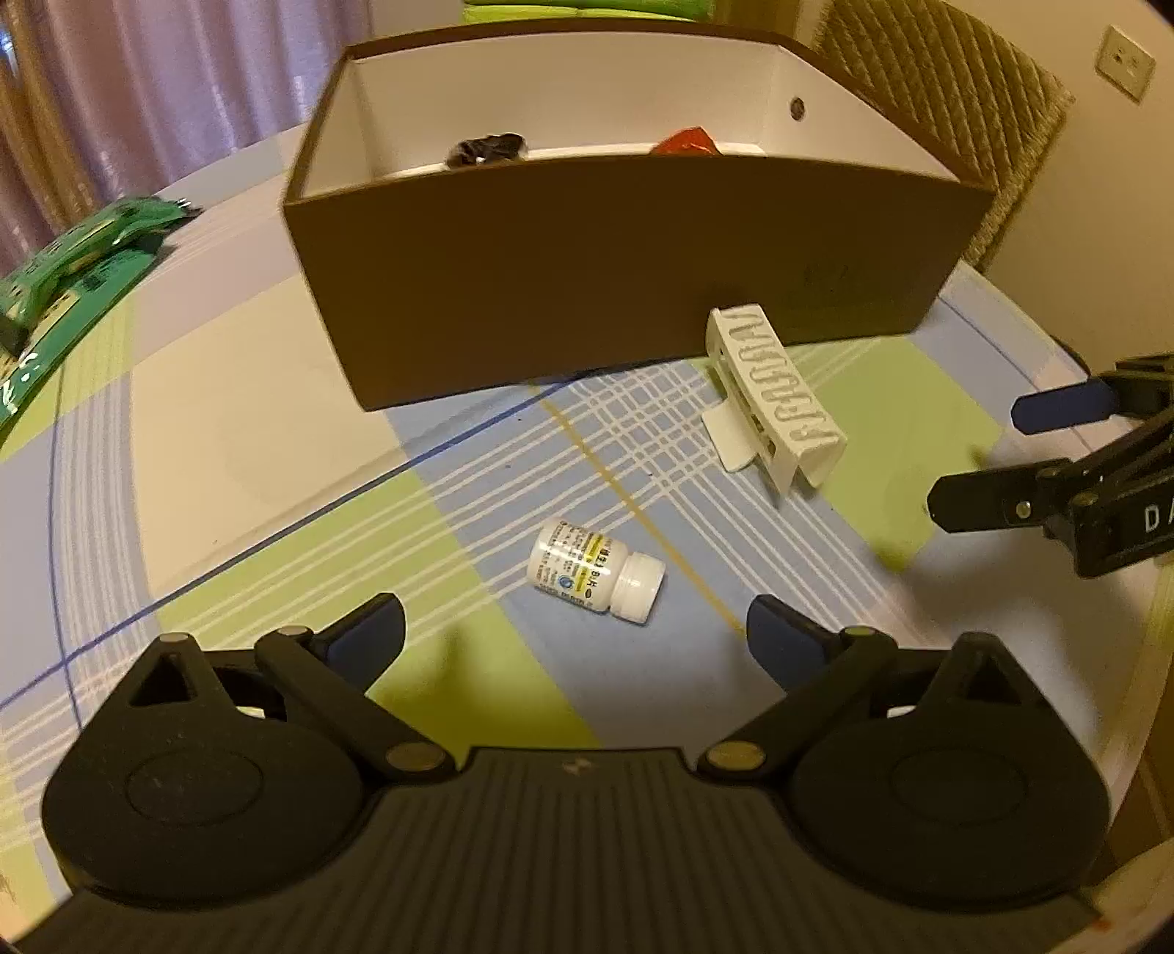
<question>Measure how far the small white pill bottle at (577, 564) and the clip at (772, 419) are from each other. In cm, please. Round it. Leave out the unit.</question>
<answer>9</answer>
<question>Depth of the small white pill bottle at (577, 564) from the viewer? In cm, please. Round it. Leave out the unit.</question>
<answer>19</answer>
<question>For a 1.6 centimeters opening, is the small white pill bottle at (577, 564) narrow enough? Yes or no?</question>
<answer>no</answer>
